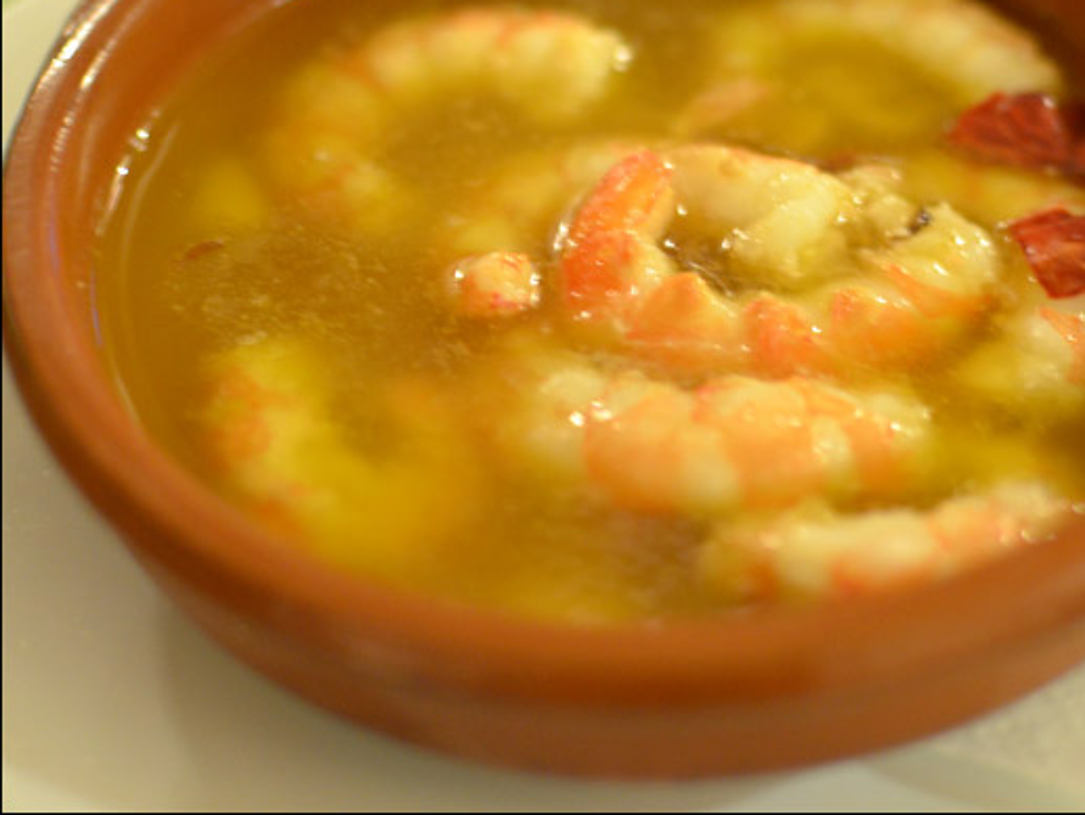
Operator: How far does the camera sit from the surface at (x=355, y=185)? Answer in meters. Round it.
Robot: Depth: 0.27 m.
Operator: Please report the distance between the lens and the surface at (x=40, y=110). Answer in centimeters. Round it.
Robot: The depth is 26 cm.
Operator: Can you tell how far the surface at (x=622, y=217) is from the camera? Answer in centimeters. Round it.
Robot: 26 cm or so.
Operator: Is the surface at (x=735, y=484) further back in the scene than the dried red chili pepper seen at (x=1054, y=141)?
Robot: nope
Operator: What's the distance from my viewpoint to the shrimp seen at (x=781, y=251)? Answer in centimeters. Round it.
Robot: It's about 26 cm away.
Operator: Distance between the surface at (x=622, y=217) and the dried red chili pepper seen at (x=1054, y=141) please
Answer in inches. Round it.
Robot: Around 2 in.
